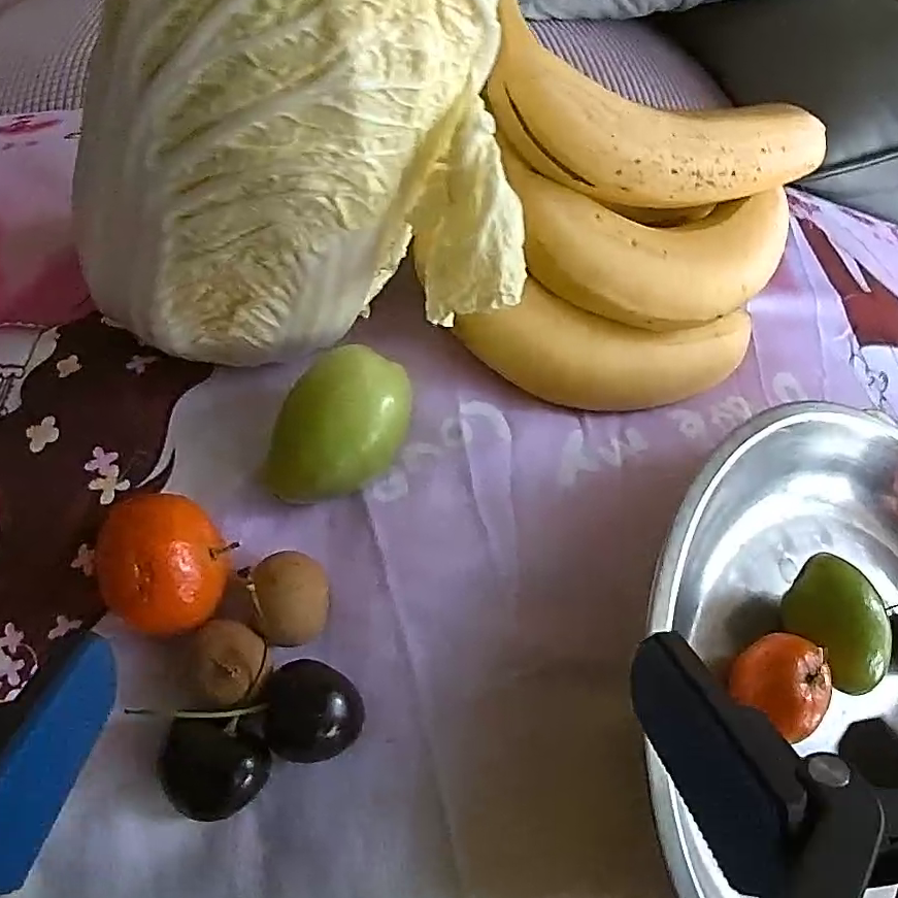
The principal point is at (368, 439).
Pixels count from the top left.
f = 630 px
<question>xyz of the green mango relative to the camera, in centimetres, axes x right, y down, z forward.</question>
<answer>(-0.9, -1.0, 18.4)</answer>
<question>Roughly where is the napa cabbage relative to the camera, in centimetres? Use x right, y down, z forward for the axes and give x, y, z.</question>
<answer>(-1.9, -7.2, 12.1)</answer>
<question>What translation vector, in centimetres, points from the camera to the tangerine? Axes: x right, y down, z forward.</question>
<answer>(-5.3, 2.7, 15.5)</answer>
